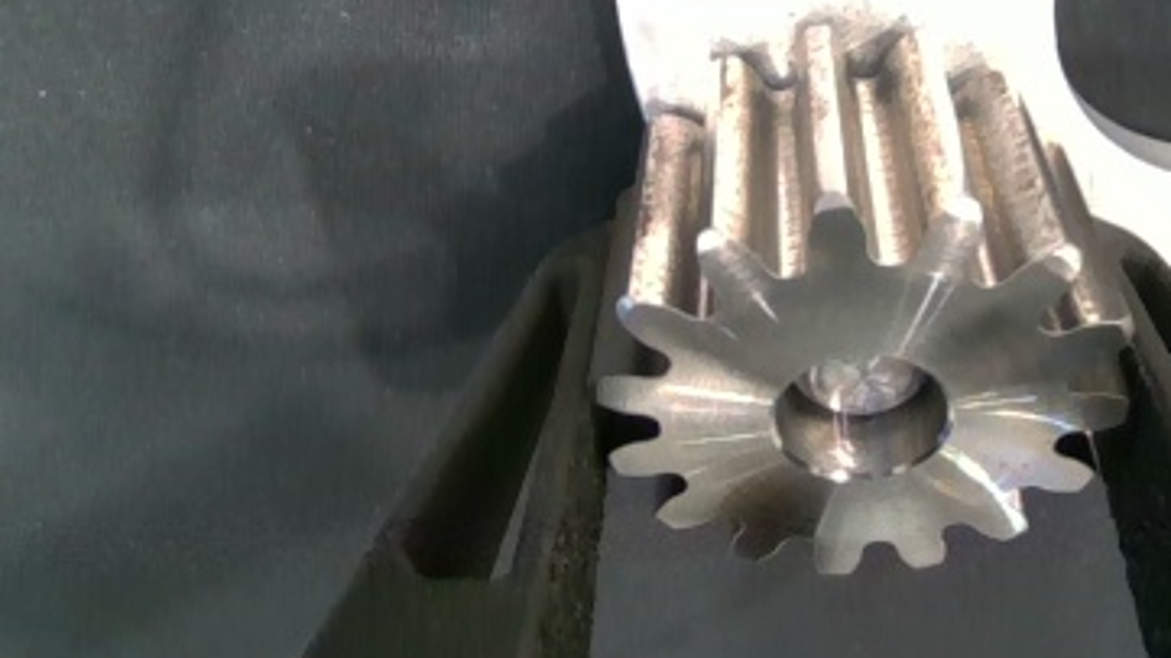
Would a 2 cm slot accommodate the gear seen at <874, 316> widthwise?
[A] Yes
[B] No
B

